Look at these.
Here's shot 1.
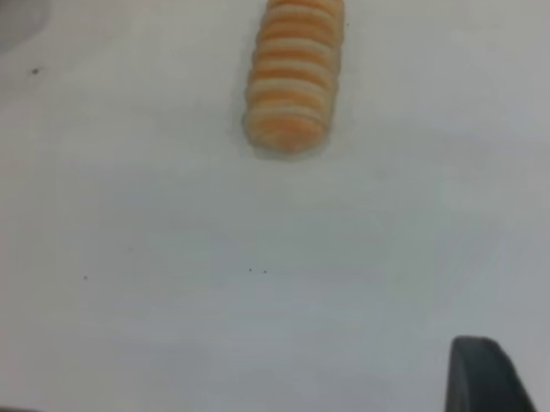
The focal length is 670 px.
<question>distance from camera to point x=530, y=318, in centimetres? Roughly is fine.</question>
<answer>Along the camera's viewing axis, point x=530, y=318 is 43 centimetres out.</answer>
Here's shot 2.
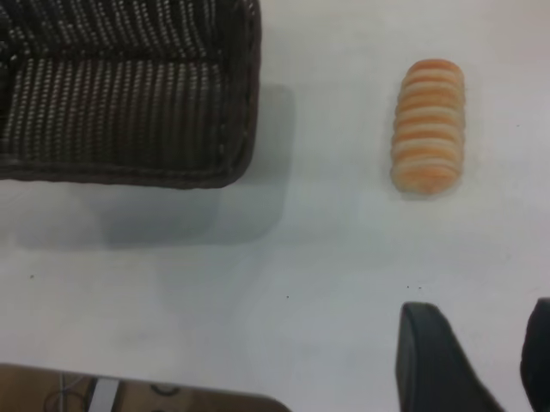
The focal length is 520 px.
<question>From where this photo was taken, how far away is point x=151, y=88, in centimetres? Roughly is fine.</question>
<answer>From the lens, point x=151, y=88 is about 58 centimetres away.</answer>
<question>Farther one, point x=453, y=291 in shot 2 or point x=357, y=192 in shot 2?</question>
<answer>Out of point x=453, y=291 in shot 2 and point x=357, y=192 in shot 2, the one further from the camera is point x=357, y=192 in shot 2.</answer>
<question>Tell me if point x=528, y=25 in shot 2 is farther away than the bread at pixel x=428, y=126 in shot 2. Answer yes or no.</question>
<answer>Yes</answer>
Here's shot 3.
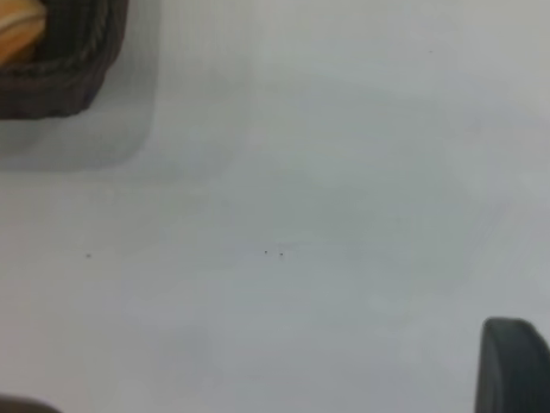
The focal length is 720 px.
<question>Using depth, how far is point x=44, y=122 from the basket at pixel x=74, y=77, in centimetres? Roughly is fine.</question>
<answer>distance from point x=44, y=122 to the basket at pixel x=74, y=77 is roughly 11 centimetres</answer>
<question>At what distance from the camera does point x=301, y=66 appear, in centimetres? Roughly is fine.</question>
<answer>Along the camera's viewing axis, point x=301, y=66 is 50 centimetres out.</answer>
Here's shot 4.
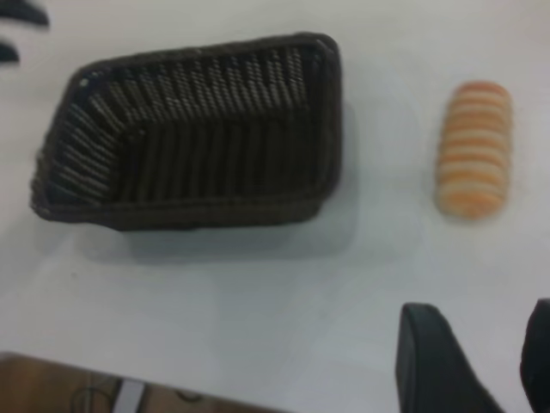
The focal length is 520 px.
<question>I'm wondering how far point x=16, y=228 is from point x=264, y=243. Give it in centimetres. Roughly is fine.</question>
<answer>The distance from point x=264, y=243 to point x=16, y=228 is 30 centimetres.</answer>
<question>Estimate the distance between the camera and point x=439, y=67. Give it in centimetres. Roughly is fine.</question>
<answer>The range from the camera to point x=439, y=67 is 58 centimetres.</answer>
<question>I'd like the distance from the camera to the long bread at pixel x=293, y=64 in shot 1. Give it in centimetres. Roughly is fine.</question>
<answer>The z-distance from the camera to the long bread at pixel x=293, y=64 in shot 1 is 47 centimetres.</answer>
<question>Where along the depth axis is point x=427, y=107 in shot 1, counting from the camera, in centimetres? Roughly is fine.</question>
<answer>In camera coordinates, point x=427, y=107 in shot 1 has a depth of 50 centimetres.</answer>
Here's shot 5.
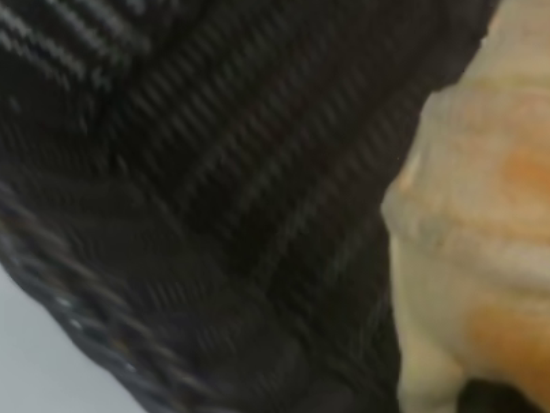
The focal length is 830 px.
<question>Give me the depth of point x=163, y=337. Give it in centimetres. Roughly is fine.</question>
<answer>From where the picture was taken, point x=163, y=337 is about 21 centimetres away.</answer>
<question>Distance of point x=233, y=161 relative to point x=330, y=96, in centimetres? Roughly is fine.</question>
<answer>In the real scene, point x=330, y=96 and point x=233, y=161 are separated by 4 centimetres, point to point.</answer>
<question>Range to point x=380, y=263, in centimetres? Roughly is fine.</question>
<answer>The z-distance from the camera to point x=380, y=263 is 29 centimetres.</answer>
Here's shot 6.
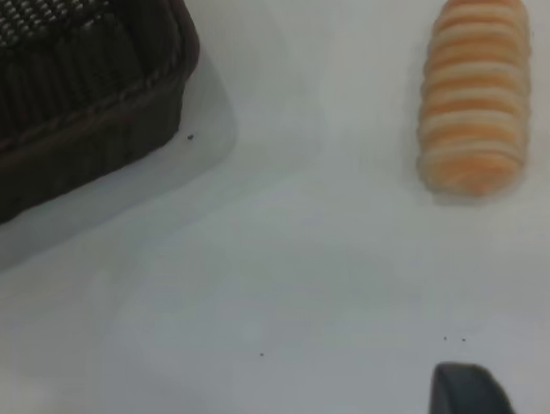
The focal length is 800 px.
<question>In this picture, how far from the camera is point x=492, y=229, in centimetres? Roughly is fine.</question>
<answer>The distance between the lens and point x=492, y=229 is 48 centimetres.</answer>
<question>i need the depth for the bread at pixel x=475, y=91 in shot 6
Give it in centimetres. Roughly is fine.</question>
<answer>The image puts the bread at pixel x=475, y=91 in shot 6 at a depth of 48 centimetres.</answer>
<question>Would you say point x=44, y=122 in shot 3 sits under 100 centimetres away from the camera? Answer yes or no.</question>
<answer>Yes</answer>
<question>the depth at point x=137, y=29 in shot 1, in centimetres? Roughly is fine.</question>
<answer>Seen from the camera, point x=137, y=29 in shot 1 lies at a depth of 53 centimetres.</answer>
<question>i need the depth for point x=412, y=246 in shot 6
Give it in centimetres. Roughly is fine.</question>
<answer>The depth of point x=412, y=246 in shot 6 is 48 centimetres.</answer>
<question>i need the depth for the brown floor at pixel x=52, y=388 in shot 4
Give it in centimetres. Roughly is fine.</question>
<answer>Measured from the camera, the brown floor at pixel x=52, y=388 in shot 4 is 135 centimetres away.</answer>
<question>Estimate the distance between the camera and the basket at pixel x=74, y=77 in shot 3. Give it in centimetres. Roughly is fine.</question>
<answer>The depth of the basket at pixel x=74, y=77 in shot 3 is 38 centimetres.</answer>
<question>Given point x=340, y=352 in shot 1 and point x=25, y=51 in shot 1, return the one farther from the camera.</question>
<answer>For point x=340, y=352 in shot 1 versus point x=25, y=51 in shot 1, the deeper object is point x=25, y=51 in shot 1.</answer>
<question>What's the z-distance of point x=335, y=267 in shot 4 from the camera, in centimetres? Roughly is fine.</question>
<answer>Relative to the camera, point x=335, y=267 in shot 4 sits at a depth of 49 centimetres.</answer>
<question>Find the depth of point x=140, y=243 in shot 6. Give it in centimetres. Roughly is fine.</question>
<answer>The z-distance from the camera to point x=140, y=243 in shot 6 is 52 centimetres.</answer>
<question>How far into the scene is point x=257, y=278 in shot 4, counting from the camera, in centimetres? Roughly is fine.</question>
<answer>The camera is separated from point x=257, y=278 in shot 4 by 50 centimetres.</answer>
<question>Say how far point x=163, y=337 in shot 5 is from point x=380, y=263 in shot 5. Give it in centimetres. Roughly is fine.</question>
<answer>The actual distance between point x=163, y=337 in shot 5 and point x=380, y=263 in shot 5 is close to 11 centimetres.</answer>
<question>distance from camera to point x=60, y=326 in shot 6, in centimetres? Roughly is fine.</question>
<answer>Point x=60, y=326 in shot 6 lies at roughly 50 centimetres from the camera.</answer>
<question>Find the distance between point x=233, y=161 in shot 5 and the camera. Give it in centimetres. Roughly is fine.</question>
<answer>Point x=233, y=161 in shot 5 has a depth from the camera of 31 centimetres.</answer>
